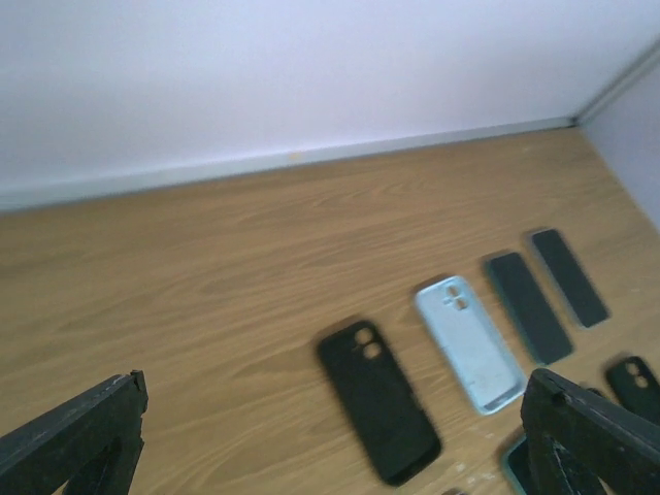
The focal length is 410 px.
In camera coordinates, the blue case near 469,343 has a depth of 470mm.
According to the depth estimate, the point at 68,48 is 299mm from the camera.
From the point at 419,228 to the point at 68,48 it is 409mm.
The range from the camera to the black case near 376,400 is 402mm.
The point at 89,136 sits 377mm from the camera.
